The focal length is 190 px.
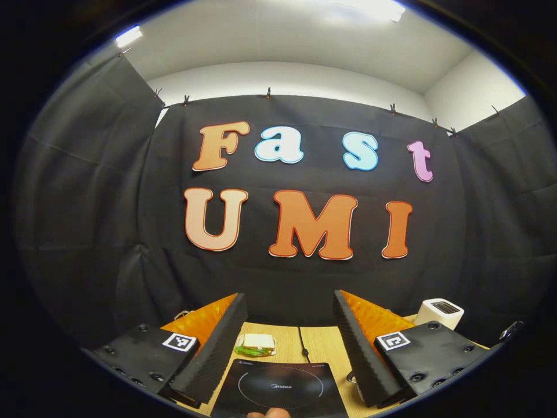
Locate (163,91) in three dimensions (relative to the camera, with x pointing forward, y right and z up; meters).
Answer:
(1.222, -1.173, 1.352)

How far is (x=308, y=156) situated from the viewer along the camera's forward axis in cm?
73.8

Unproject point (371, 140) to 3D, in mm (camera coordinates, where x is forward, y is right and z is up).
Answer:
(727, 425, 364)

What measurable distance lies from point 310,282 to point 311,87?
4.819ft

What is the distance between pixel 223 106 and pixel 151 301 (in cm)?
119.0

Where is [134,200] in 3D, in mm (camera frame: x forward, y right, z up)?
(724, -726, 51)

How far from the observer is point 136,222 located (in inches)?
28.64

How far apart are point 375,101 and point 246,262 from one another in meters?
1.538

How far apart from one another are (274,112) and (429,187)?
2.780ft

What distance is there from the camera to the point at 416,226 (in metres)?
0.684

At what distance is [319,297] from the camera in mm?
718

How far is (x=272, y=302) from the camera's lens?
0.728 meters

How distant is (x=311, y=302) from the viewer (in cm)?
71.8

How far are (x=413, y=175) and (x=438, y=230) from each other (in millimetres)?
340

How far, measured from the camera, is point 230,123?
0.769 meters

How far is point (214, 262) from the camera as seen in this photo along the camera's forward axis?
0.766 metres

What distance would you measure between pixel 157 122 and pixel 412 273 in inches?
65.83

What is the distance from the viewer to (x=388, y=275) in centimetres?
71.0
